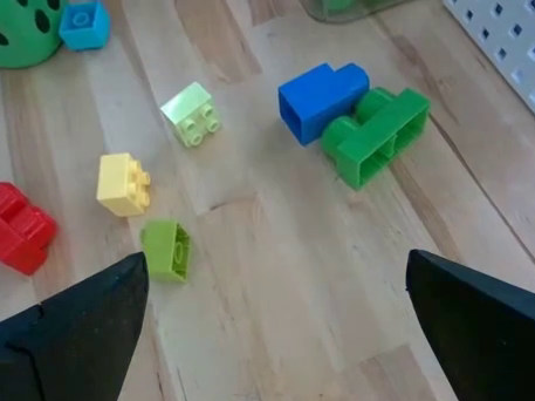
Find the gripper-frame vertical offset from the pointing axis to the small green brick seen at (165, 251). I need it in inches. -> down: 1.8
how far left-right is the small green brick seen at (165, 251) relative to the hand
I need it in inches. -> left: 2.4
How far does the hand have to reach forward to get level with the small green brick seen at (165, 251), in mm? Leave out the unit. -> 102
